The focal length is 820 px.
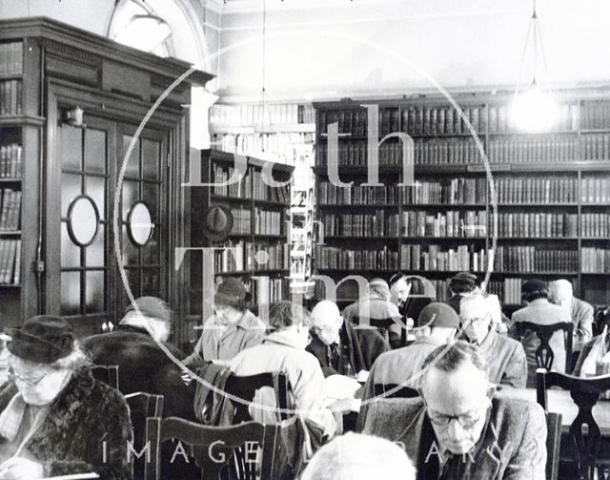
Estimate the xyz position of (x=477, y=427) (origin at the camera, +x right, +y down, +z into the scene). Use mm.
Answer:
(480, 519, 2266)

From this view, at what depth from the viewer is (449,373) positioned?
2270mm

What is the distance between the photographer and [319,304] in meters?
5.14

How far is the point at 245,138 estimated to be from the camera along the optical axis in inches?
386

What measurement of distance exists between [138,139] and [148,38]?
8.39 ft

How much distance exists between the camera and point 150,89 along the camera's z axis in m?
6.86

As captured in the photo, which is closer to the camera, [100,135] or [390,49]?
[100,135]

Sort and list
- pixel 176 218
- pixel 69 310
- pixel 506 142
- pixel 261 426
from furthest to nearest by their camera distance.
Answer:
pixel 506 142 > pixel 176 218 > pixel 69 310 > pixel 261 426

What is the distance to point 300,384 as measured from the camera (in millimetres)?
3688

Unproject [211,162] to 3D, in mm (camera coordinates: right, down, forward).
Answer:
(-909, -748, 7902)

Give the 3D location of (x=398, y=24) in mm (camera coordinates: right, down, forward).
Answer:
(1063, -2438, 9234)

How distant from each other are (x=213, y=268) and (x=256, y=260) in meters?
1.15

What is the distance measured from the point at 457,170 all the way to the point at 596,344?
4.34 metres

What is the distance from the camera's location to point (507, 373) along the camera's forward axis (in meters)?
4.47

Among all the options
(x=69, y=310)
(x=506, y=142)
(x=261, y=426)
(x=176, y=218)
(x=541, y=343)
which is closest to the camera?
(x=261, y=426)

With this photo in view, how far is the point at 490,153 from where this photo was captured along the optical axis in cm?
858

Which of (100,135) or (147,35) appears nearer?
(100,135)

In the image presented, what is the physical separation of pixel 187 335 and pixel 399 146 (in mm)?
3189

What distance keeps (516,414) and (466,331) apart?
2287 mm

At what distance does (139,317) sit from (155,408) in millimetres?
1881

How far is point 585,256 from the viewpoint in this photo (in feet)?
27.4

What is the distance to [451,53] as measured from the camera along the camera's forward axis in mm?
9055

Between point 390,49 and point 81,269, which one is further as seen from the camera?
point 390,49
